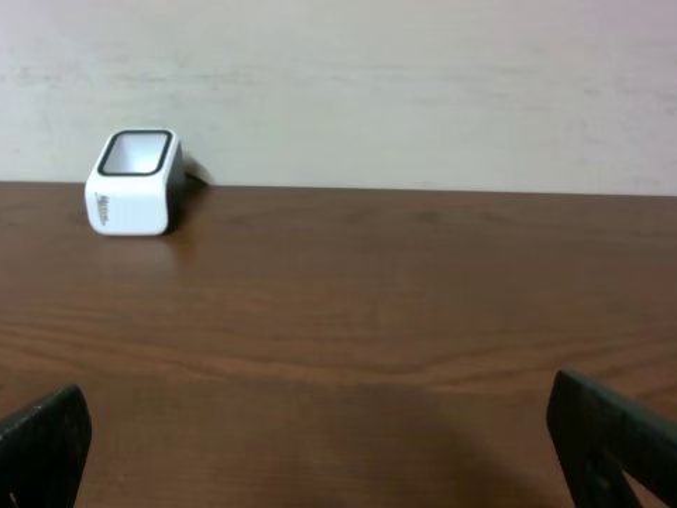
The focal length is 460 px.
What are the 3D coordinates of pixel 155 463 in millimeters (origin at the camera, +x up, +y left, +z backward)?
(-122, 107, -260)

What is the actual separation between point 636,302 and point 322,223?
0.308 m

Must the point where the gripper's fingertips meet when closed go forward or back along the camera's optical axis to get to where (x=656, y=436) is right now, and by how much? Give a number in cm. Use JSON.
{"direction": "back", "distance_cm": 2.4}

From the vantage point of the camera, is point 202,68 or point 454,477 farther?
point 202,68

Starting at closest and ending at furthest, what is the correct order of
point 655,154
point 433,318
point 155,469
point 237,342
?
point 155,469, point 237,342, point 433,318, point 655,154

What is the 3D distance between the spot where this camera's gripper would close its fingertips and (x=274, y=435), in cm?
20.3

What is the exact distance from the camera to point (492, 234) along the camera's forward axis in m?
0.508

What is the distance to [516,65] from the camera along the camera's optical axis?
0.534 m

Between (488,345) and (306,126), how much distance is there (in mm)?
351

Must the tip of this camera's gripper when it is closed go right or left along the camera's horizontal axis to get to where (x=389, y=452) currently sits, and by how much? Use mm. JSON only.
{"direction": "right", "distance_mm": 36}

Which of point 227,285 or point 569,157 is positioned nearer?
point 227,285

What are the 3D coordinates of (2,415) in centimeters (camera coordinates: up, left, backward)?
(-10.6, 22.0, -28.3)

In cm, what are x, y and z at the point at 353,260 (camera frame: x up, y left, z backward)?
(-0.6, -1.4, -45.5)

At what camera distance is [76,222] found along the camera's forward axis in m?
0.515

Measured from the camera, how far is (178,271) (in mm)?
433

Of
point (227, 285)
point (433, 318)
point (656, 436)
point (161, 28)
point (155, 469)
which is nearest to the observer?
point (656, 436)

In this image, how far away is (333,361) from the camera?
1.097ft

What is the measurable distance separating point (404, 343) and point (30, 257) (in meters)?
0.383

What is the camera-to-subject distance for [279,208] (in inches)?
21.81

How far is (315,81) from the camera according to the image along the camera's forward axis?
54.5 cm

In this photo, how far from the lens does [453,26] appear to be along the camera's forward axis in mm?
515

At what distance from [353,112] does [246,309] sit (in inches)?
11.79

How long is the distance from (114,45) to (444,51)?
38.9 centimetres

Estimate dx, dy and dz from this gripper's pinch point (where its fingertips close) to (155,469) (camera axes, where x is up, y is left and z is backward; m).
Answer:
(-0.090, 0.099, -0.162)

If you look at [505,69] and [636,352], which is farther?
[505,69]

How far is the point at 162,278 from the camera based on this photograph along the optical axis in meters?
0.421

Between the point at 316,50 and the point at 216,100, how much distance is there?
0.138 meters
